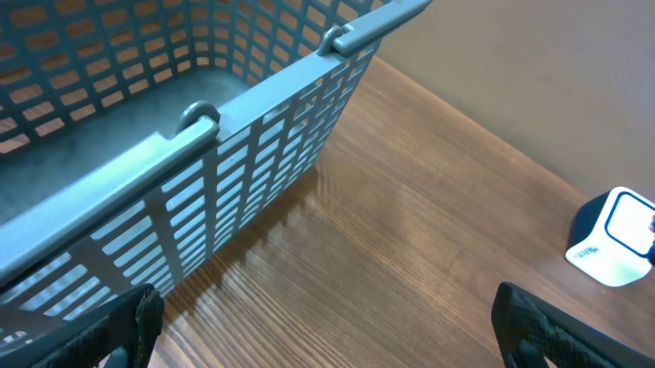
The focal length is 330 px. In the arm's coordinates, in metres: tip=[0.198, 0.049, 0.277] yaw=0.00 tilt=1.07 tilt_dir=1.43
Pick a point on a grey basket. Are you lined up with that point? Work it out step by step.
Grey basket: pixel (174, 98)
Going straight down, the gripper lands: below the picture
Error right in the picture: about -0.152 m
Error up in the picture: about 0.324 m
Picture right, in the arm's axes = (cos(yaw), sin(yaw)) = (cos(0.00), sin(0.00)) = (1.000, 0.000)
Picture up, in the arm's axes = (-sin(yaw), cos(yaw)) = (0.000, 1.000)
Move = error right * picture right + error up * picture up = -0.152 * (1.000, 0.000) + 0.324 * (0.000, 1.000) = (-0.152, 0.324) m
New position = tip + move = (0.198, 0.049) + (-0.152, 0.324) = (0.046, 0.373) m
Distance to move = sqrt((-0.152)^2 + 0.324^2) = 0.358 m
Lined up (within 0.02 m)? 0.358 >= 0.02, so no
